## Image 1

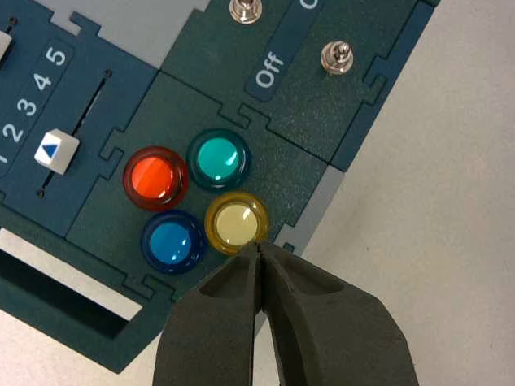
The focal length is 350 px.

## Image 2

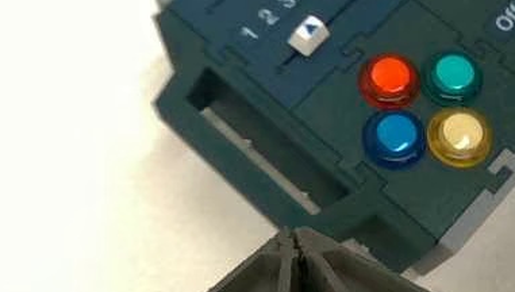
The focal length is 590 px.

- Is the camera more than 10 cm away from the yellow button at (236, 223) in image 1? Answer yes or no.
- yes
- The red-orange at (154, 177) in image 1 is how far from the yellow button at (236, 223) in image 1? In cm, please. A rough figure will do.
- ~5 cm
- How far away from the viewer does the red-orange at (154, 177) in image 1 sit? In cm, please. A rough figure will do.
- ~17 cm
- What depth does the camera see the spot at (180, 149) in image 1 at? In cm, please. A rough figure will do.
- ~18 cm
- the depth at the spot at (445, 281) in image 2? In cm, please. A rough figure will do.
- ~37 cm
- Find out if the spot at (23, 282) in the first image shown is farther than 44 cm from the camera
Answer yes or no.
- no
